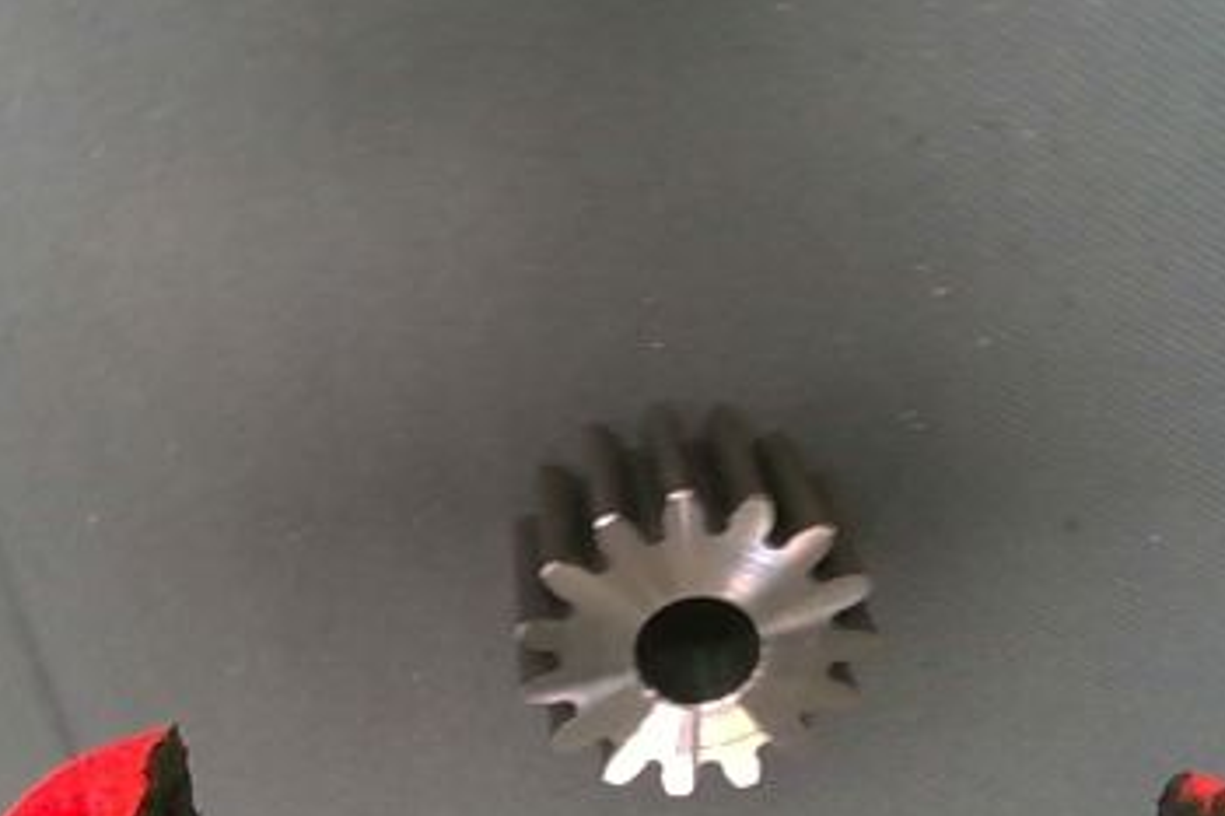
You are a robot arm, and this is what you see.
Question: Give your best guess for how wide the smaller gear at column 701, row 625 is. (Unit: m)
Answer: About 0.043 meters

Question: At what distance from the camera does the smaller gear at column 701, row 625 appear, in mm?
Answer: About 181 millimeters

